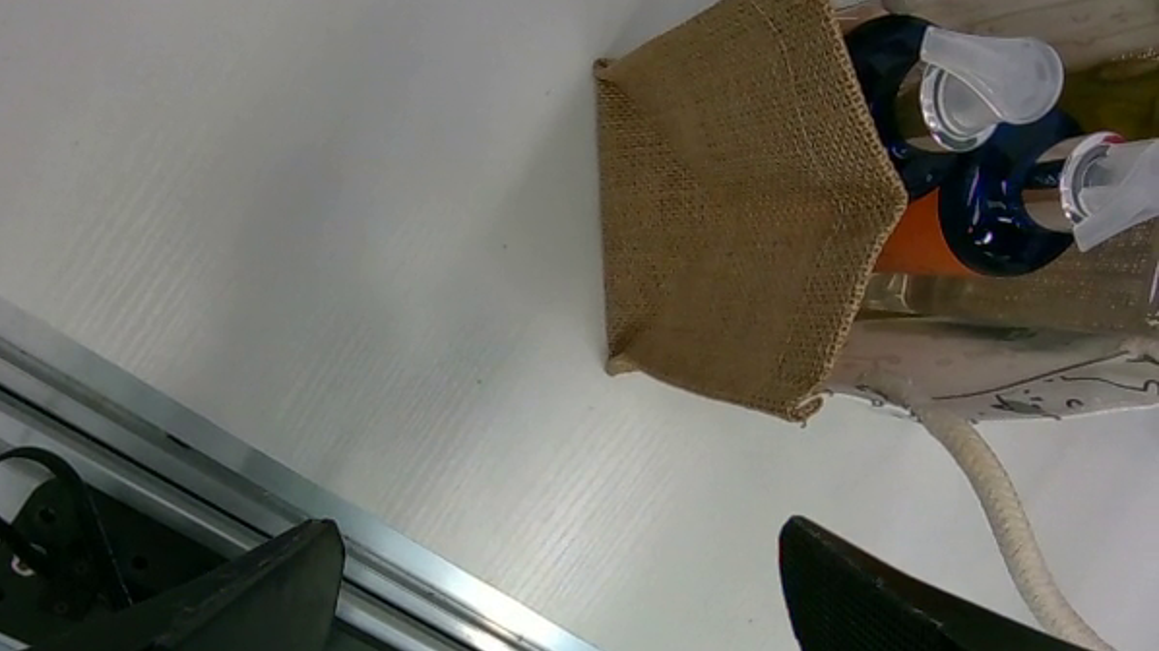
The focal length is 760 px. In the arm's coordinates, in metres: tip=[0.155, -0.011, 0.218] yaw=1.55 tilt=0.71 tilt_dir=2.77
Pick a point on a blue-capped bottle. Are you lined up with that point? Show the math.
Blue-capped bottle: pixel (940, 88)
Going straight down, the gripper lands at: (433, 389)
Error right in the picture ≈ 0.116 m
Error up in the picture ≈ 0.097 m
Picture right, in the arm's axes = (cos(yaw), sin(yaw)) = (cos(1.55), sin(1.55)) = (0.021, 1.000)
Picture up, in the arm's axes = (-sin(yaw), cos(yaw)) = (-1.000, 0.021)
Move = error right * picture right + error up * picture up = 0.116 * (0.021, 1.000) + 0.097 * (-1.000, 0.021) = (-0.095, 0.118) m
Target = tip + move = (0.155, -0.011) + (-0.095, 0.118) = (0.060, 0.107) m
Distance to move = sqrt((-0.095)^2 + 0.118^2) = 0.151 m
Lined up (within 0.02 m)? 0.151 >= 0.02, so no
